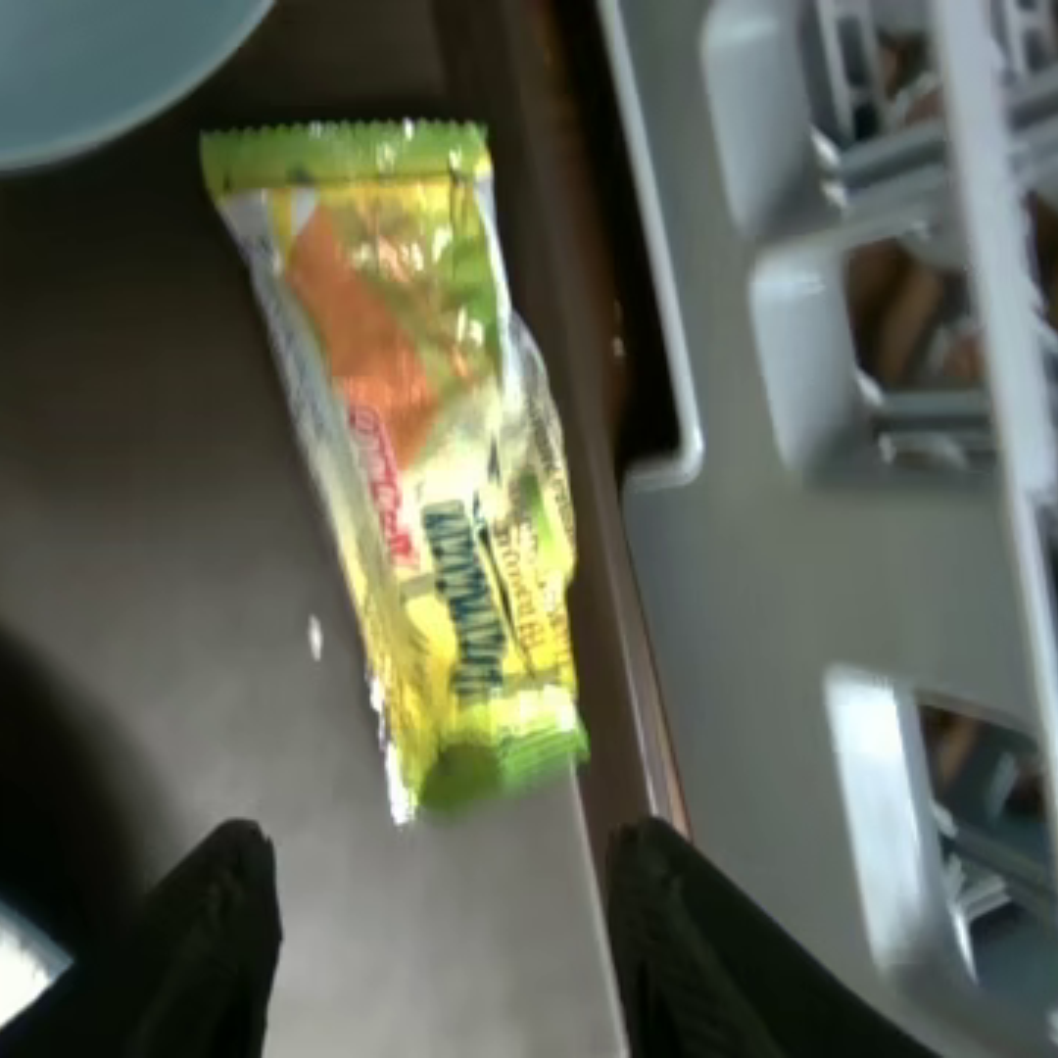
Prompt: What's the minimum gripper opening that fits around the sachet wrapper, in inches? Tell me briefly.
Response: 2.0 in or so.

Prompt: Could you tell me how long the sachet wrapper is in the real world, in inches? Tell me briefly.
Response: Somewhere around 5.4 in.

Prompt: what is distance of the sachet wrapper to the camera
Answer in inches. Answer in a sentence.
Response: The sachet wrapper sits about 7.3 in away.

